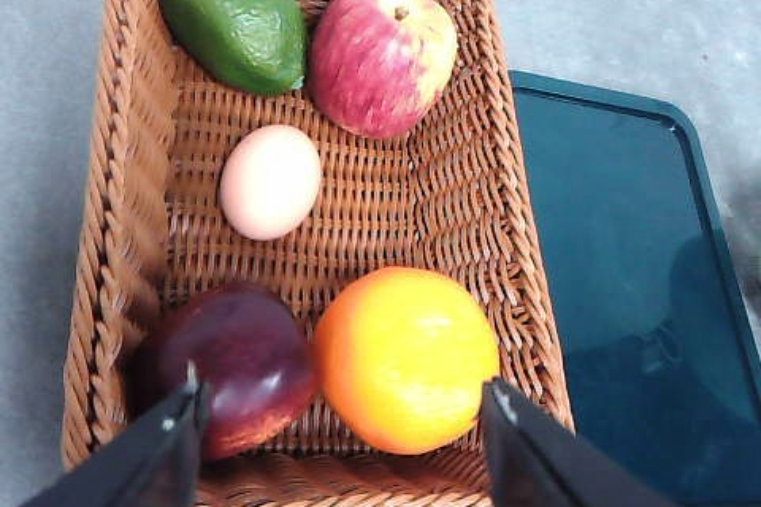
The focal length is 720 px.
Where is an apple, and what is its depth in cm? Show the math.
Pixel: (384, 40)
Edges: (317, 27), (441, 90)
Apparent size = sqrt((441 - 317)^2 + (90 - 27)^2) = 139 px
True size ≈ 6.7 cm
Distance = focal length * true size / apparent size = 720 * 6.7 / 139 = 34.7 cm
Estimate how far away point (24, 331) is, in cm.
29.8
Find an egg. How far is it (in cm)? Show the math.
Pixel: (271, 178)
Edges: (243, 235), (297, 129)
Apparent size = sqrt((297 - 243)^2 + (235 - 129)^2) = 119 px
True size ≈ 5.5 cm
Distance = focal length * true size / apparent size = 720 * 5.5 / 119 = 33.3 cm
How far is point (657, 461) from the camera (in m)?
0.380
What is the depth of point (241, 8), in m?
0.329
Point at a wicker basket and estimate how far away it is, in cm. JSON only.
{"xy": [433, 198], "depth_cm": 37.4}
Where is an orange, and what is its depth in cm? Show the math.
Pixel: (405, 349)
Edges: (341, 292), (472, 423)
Apparent size = sqrt((472 - 341)^2 + (423 - 292)^2) = 185 px
True size ≈ 7.3 cm
Distance = focal length * true size / apparent size = 720 * 7.3 / 185 = 28.4 cm
